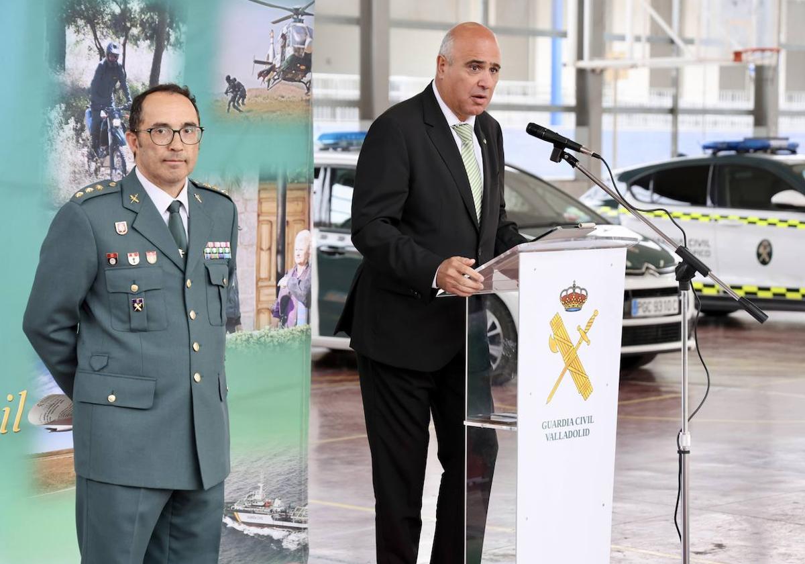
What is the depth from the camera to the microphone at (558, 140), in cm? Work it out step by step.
Edge pixels: (528, 123), (599, 157)
Actual size across the line of sight ≈ 21.8 cm
Apparent size = √((599 - 528)² + (157 - 123)²) = 79 px
Focal length ≈ 2060 px
Distance = focal length × actual size / apparent size = 2060 × 21.8 / 79 = 568.5 cm
